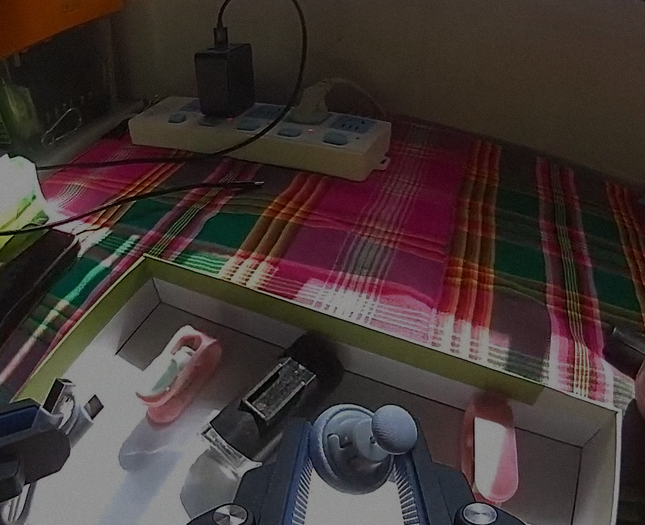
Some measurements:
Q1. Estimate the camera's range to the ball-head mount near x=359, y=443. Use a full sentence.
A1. In camera coordinates, the ball-head mount near x=359, y=443 has a depth of 10.2 cm.

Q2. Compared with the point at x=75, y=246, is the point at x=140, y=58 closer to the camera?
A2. no

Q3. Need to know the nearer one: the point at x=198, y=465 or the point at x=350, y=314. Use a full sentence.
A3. Looking at the point at x=198, y=465 and the point at x=350, y=314, the camera sits closer to the point at x=198, y=465.

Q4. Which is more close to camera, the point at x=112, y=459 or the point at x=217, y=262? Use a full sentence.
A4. Of the two, the point at x=112, y=459 and the point at x=217, y=262, the one nearest the camera is the point at x=112, y=459.

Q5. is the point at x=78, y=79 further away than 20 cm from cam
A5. yes

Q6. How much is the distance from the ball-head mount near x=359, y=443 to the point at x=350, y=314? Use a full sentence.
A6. The direct distance between the ball-head mount near x=359, y=443 and the point at x=350, y=314 works out to 13.1 cm.

